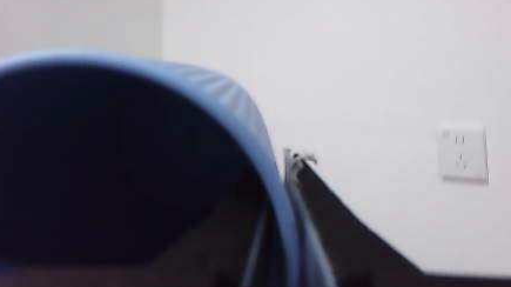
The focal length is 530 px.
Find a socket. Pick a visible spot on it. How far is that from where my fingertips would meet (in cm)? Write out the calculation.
Where the fingertips would meet: pixel (285, 169), depth ≈ 13.4 cm
Socket: pixel (462, 154), depth ≈ 96.0 cm
Forward = object depth - fingertip depth = 96.0 - 13.4 = 82.6 cm
Right of the fingertips ≈ 32.0 cm
Down from the fingertips ≈ 13.2 cm
Total distance = √(forward² + right² + down²) = √(82.6² + 32.0² + 13.2²) = 89.6 cm
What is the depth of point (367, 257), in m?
0.09
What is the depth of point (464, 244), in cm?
95.0
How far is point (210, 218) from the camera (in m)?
0.10
